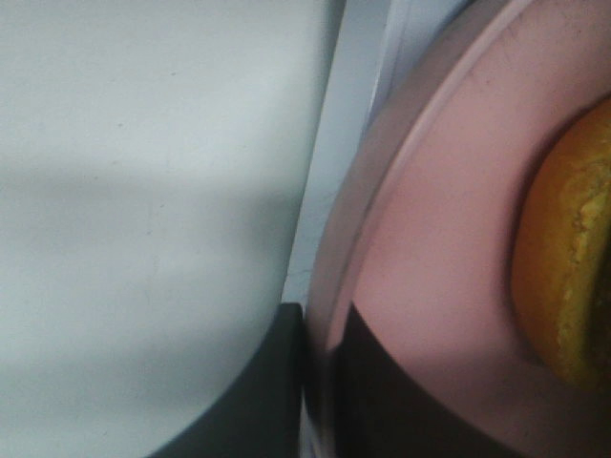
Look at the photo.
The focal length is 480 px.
[request] what's the gap in depth from point column 418, row 209 to point column 221, row 321
In centimeters, please.
[reply] 9
[request] what's the gap in depth from point column 512, row 157 to point column 274, row 70
In centimeters, please.
[reply] 6
[request] what's the gap in depth from point column 284, row 333 to point column 465, row 120
In centimeters, please.
[reply] 2
[request] What's the range from the camera to point column 168, row 178, in centimeters?
[reply] 18
